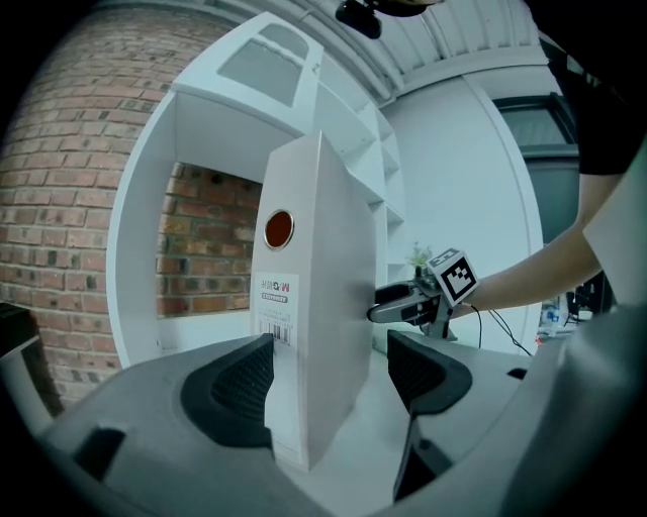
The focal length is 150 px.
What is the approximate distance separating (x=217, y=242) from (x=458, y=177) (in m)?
1.342

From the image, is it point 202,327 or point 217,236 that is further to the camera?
point 217,236

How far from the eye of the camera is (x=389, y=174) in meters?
0.844

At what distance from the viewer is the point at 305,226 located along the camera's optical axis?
0.290 ft

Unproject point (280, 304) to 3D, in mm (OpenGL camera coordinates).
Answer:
(-30, -27, -89)

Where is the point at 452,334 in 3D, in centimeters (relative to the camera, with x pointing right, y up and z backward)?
(23.2, -14.3, -22.6)

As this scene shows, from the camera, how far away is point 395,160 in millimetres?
820

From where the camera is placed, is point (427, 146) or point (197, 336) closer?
point (197, 336)

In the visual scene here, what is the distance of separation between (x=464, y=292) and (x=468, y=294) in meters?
0.010

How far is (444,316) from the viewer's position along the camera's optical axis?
205 millimetres

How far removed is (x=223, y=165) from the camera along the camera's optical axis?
0.341m

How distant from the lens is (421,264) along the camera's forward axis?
0.605m

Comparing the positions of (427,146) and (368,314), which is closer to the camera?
(368,314)

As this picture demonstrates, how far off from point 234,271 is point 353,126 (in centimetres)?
74.4

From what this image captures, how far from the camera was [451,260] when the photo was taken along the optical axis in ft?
0.640

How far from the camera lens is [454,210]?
29.64 inches

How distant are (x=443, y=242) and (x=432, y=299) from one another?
742 mm

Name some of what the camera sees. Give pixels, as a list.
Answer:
- box [313,302]
